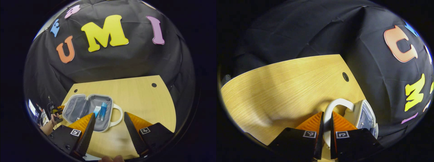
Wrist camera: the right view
The camera's distance to the surface at x=308, y=45 comes out to 410 millimetres.
The camera is separated from the surface at x=312, y=131 by 64 millimetres.
The depth at the surface at x=338, y=129 is 71 millimetres.
